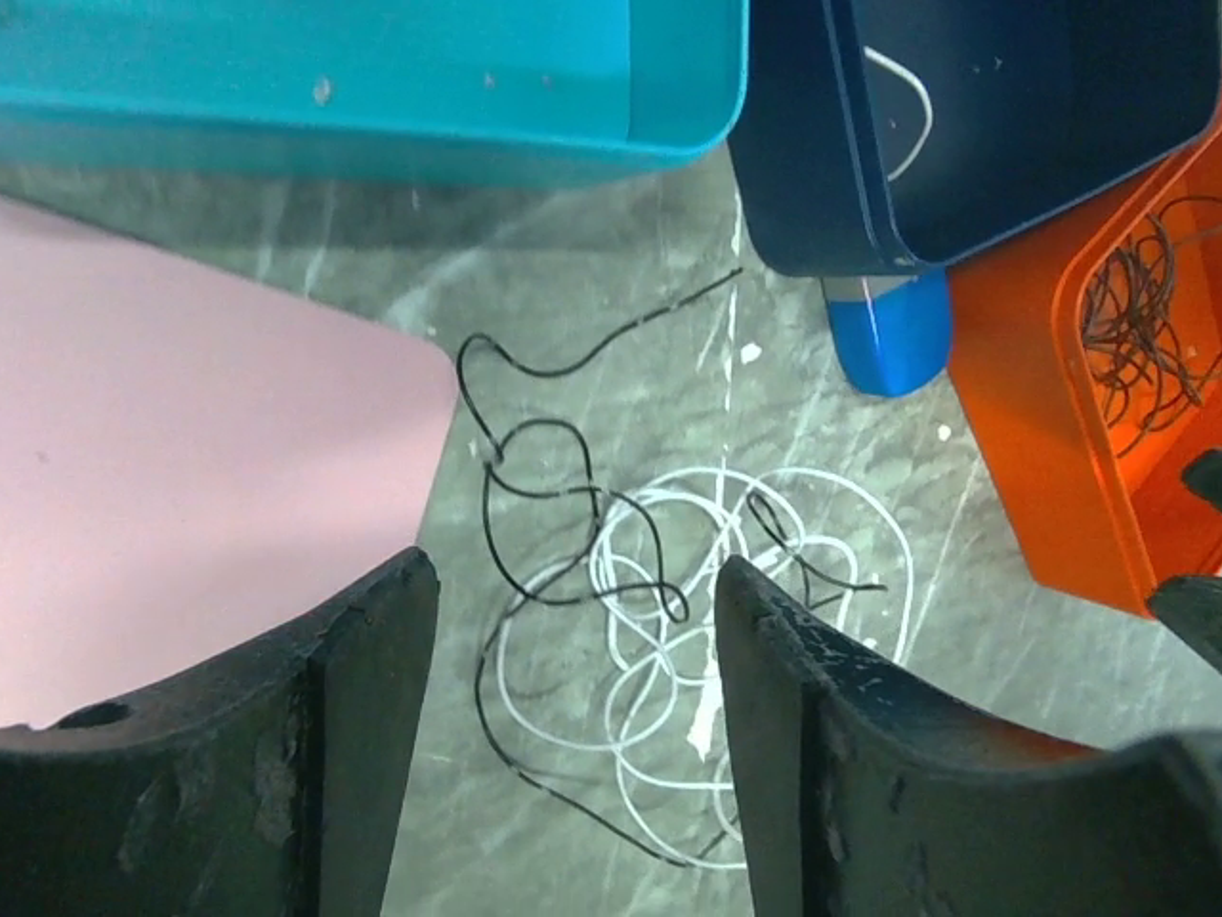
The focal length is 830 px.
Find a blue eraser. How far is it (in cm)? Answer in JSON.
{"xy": [886, 310], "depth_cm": 28.7}
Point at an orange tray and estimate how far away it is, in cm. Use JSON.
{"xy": [1117, 533], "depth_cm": 33.0}
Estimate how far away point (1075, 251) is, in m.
0.29
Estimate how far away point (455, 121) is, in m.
0.22
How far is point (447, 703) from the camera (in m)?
0.25
